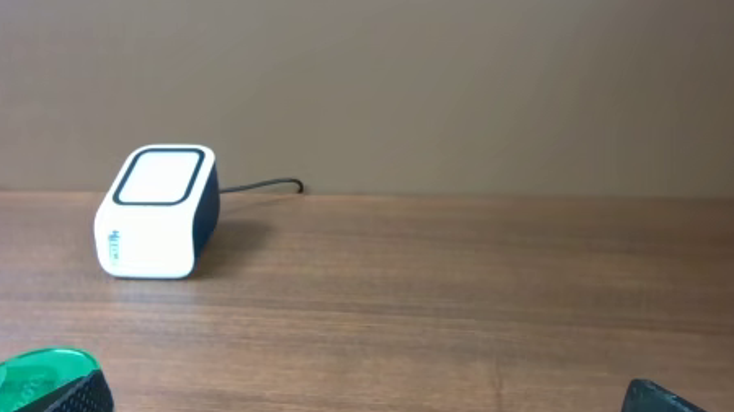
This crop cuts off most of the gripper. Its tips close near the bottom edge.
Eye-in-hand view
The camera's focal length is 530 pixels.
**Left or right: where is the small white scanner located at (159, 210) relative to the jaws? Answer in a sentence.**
From the hand's current position, the small white scanner located at (159, 210) is to the left.

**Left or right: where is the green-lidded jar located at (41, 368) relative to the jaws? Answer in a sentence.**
From the hand's current position, the green-lidded jar located at (41, 368) is to the left.

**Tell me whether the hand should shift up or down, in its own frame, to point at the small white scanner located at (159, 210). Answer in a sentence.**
For pointing at the small white scanner located at (159, 210), the required vertical shift in the gripper's own frame is down.

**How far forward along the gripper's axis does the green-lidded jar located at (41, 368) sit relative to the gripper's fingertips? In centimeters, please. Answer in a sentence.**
The green-lidded jar located at (41, 368) lies ahead of the gripper tips, along the gripper axis, by 12.5 centimeters.

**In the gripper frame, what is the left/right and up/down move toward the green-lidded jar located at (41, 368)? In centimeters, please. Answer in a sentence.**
To line the gripper up with the green-lidded jar located at (41, 368) in its own frame, it should move 15.6 centimeters to the left and 10.3 centimeters down.

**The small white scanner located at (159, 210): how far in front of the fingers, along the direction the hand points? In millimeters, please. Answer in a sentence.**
The fingertips would draw even with the small white scanner located at (159, 210) after a forward move of 350 millimeters.

